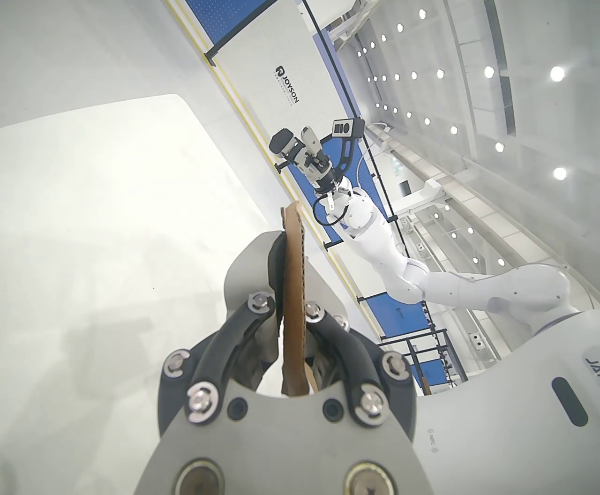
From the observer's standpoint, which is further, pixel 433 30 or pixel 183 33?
pixel 433 30

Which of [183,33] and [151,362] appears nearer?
[151,362]

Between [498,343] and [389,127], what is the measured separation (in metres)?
6.354

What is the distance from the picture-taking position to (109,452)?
0.587 ft

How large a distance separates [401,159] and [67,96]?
23.807ft

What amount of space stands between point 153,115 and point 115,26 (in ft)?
5.553

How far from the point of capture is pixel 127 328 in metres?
0.239

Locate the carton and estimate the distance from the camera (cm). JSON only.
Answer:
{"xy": [292, 304], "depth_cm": 9.9}

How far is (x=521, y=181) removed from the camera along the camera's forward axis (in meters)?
4.053

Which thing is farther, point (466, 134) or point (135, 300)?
point (466, 134)

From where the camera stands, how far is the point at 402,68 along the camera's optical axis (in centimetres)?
561.8

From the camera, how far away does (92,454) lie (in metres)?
0.167

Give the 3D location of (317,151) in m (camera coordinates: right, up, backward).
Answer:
(0.056, 0.181, -0.403)

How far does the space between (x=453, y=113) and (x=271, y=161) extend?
4.876 metres

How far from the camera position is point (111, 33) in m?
1.217

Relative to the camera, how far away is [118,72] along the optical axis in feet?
3.870

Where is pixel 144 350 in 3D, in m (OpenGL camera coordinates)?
(-0.160, -0.112, -0.246)

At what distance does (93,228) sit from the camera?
244mm
